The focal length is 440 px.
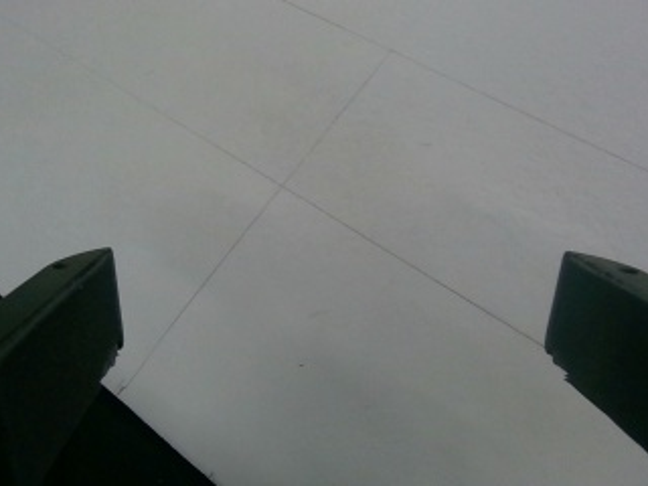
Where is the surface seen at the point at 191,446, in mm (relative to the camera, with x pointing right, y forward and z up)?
(-50, 160, -76)

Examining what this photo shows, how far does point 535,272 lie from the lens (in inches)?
7.31

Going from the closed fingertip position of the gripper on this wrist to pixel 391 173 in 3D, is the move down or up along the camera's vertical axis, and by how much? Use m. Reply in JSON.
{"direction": "up", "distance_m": 0.040}

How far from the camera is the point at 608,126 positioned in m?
0.210

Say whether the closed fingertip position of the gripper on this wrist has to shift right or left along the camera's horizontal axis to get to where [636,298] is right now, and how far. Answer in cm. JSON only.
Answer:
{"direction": "right", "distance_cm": 5.3}

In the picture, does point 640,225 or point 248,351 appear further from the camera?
point 640,225

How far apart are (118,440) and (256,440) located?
5.3cm

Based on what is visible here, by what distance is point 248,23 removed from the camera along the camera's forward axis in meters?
0.233

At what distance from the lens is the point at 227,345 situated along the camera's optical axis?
0.173 m

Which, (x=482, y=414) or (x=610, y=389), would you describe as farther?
(x=482, y=414)

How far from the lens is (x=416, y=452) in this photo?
0.161 metres

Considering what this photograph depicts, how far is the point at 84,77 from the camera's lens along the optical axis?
0.221m

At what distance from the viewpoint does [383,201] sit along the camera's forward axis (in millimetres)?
196

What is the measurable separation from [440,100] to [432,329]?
0.361 feet

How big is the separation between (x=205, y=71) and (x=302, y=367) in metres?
0.155

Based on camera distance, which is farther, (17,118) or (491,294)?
(17,118)

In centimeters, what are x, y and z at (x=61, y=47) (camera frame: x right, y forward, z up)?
(-14.3, 22.8, 10.7)

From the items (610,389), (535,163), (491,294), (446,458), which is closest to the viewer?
(610,389)

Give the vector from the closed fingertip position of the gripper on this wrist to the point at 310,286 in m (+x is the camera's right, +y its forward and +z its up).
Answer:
(-0.006, 0.069, -0.009)

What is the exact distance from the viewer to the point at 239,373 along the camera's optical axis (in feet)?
0.556

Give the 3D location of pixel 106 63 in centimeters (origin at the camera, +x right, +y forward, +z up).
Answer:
(-11.6, 22.4, 9.5)

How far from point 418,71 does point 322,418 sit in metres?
0.167

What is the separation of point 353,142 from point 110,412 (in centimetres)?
15.4

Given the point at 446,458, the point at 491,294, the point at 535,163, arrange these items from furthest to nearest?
the point at 535,163 > the point at 491,294 > the point at 446,458

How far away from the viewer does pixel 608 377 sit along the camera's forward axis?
84mm

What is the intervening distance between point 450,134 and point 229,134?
0.339 ft

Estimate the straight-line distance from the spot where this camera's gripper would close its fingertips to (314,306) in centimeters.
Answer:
6.9
